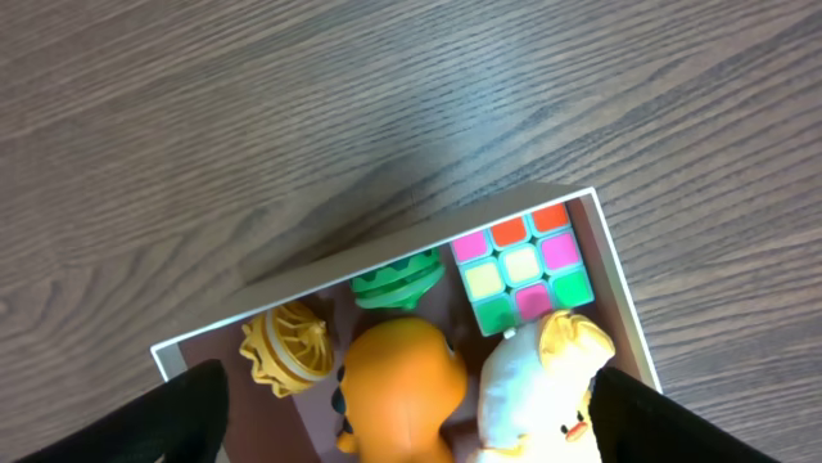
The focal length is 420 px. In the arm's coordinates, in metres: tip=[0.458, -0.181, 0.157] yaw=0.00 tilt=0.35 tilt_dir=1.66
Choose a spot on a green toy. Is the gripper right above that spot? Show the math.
Green toy: pixel (392, 287)
Going straight down, the gripper lands at: (416, 277)
Offset right in the picture ≈ -0.012 m
Offset up in the picture ≈ -0.005 m
Picture right, in the arm's axes = (cos(yaw), sin(yaw)) = (cos(0.00), sin(0.00)) = (1.000, 0.000)
Picture up, in the arm's axes = (-sin(yaw), cos(yaw)) = (0.000, 1.000)
Move = offset right · picture right + offset up · picture up = -0.012 · (1.000, 0.000) + (-0.005) · (0.000, 1.000) = (-0.012, -0.005) m
New position = tip + move = (0.458, -0.181) + (-0.012, -0.005) = (0.446, -0.186) m
Length of the move = √((-0.012)² + (-0.005)²) = 0.013 m
Lined up (within 0.02 m)? 0.013 < 0.02, so yes
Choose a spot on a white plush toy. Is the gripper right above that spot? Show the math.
White plush toy: pixel (541, 367)
Going straight down, the gripper lands at: (416, 277)
Offset right in the picture ≈ 0.056 m
Offset up in the picture ≈ -0.034 m
Picture right, in the arm's axes = (cos(yaw), sin(yaw)) = (cos(0.00), sin(0.00)) = (1.000, 0.000)
Picture up, in the arm's axes = (-sin(yaw), cos(yaw)) = (0.000, 1.000)
Move = offset right · picture right + offset up · picture up = 0.056 · (1.000, 0.000) + (-0.034) · (0.000, 1.000) = (0.056, -0.034) m
New position = tip + move = (0.458, -0.181) + (0.056, -0.034) = (0.514, -0.215) m
Length of the move = √(0.056² + (-0.034)²) = 0.066 m
Lined up (within 0.02 m)? 0.066 ≥ 0.02, so no
